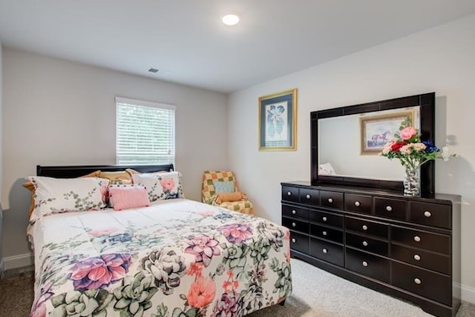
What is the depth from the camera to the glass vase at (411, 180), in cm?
241.2
